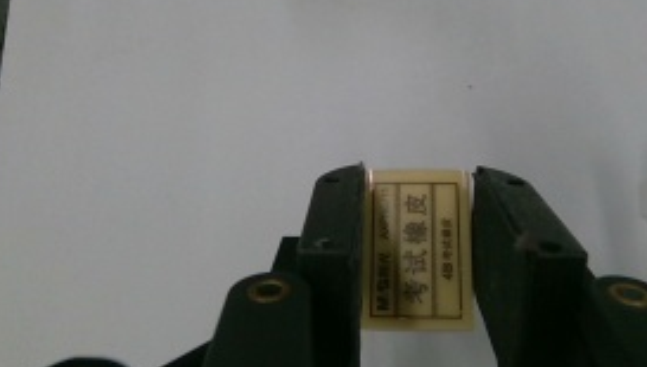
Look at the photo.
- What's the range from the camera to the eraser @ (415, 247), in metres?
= 0.086
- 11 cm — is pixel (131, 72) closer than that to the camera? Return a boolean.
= False
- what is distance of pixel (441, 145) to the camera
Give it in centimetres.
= 16.1
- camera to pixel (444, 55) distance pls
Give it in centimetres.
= 17.1
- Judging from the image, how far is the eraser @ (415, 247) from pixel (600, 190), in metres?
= 0.093
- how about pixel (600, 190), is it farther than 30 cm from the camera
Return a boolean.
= False
